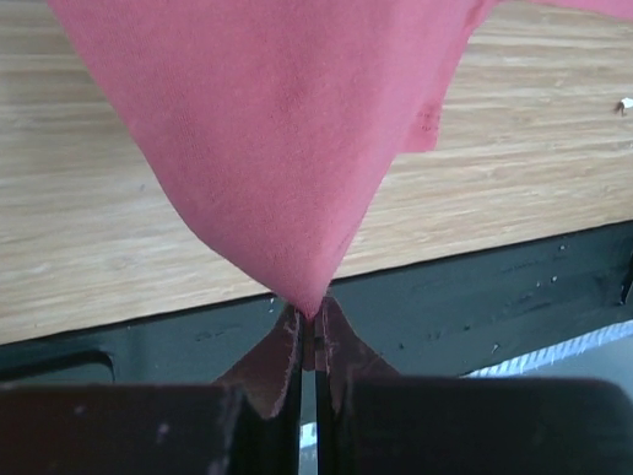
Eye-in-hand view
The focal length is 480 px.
1. what is distance of the point at (504, 163) to the camera
(A) 4cm
(B) 8cm
(C) 15cm
(D) 30cm
D
2. depth of the point at (206, 343)
(A) 6cm
(B) 12cm
(C) 26cm
(D) 3cm
C
3. please estimate depth for the point at (139, 241)
(A) 22cm
(B) 44cm
A
4. How far is the point at (241, 351) from me, looking through this camera?
(A) 83cm
(B) 27cm
(C) 47cm
B
5. Is the point at (153, 196) further back in the scene than the point at (400, 247)?
(A) Yes
(B) No
B
